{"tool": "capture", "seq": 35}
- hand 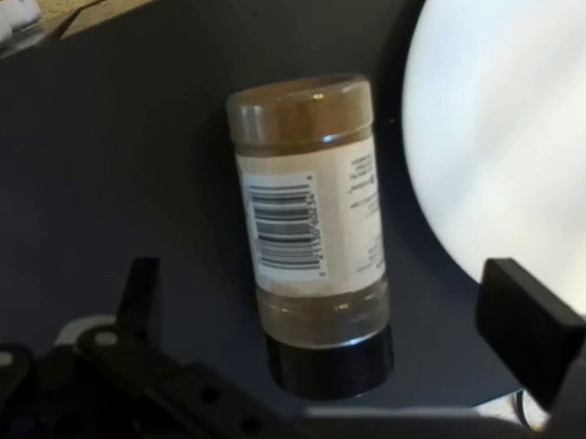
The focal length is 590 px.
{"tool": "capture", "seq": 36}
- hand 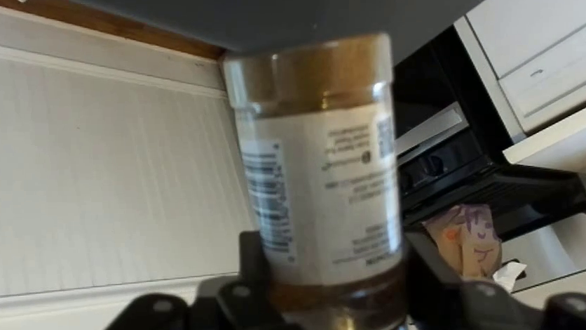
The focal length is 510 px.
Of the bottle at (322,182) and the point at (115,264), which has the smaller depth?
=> the bottle at (322,182)
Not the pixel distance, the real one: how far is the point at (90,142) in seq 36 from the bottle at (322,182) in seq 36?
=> 59.1 inches
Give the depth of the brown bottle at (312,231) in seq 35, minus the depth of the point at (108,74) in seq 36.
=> -59.3 inches
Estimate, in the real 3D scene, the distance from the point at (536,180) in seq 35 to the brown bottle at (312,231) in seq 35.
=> 3.8 inches
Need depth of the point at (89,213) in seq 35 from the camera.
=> 8.2 inches
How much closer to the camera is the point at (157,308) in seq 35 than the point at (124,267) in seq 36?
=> 49.2 inches
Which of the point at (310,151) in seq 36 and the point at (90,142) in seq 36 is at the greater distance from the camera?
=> the point at (90,142) in seq 36
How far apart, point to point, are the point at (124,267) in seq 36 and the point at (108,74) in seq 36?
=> 26.5 inches
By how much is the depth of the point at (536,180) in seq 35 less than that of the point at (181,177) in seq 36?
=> 57.7 inches
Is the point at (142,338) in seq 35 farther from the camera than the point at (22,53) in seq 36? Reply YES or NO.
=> NO
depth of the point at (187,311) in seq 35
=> 8.9 inches
